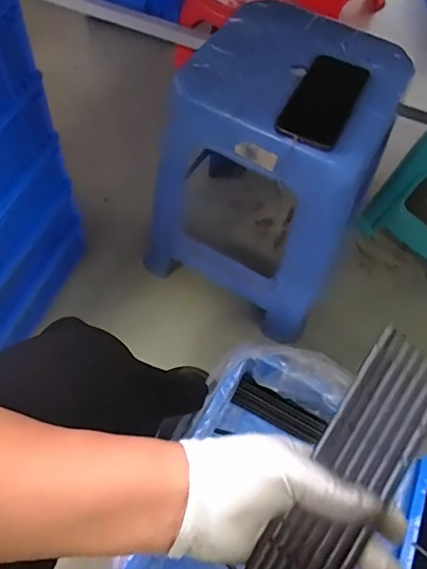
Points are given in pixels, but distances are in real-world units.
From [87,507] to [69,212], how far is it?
585mm

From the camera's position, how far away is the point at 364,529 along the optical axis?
27.4 centimetres

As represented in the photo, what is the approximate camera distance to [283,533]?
0.277 meters

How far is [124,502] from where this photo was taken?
0.246 m

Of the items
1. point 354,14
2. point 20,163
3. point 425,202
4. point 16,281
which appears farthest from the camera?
point 354,14

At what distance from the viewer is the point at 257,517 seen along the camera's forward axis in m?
0.258

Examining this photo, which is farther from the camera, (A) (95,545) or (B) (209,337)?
(B) (209,337)

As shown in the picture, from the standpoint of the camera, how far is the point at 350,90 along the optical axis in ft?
1.819

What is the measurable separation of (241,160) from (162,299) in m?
0.390

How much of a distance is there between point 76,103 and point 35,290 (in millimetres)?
567

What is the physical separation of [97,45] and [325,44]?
2.330 ft

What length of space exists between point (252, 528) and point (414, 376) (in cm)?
13.9

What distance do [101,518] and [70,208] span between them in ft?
1.943

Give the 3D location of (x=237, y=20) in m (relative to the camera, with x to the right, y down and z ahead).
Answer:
(0.033, -0.372, 0.616)

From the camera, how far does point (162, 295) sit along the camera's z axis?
2.919 feet

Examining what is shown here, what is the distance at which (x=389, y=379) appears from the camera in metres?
0.291

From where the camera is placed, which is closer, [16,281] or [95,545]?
[95,545]

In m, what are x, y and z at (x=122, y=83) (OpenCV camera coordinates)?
(-0.233, -0.514, 1.116)

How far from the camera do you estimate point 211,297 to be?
0.908 meters

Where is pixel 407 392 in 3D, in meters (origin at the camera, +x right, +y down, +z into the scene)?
(0.125, 0.070, 0.289)

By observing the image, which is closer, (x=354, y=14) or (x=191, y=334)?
(x=191, y=334)

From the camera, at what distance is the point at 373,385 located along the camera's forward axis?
11.44 inches

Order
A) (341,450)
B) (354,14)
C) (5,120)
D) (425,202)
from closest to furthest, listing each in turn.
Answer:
1. (341,450)
2. (5,120)
3. (425,202)
4. (354,14)
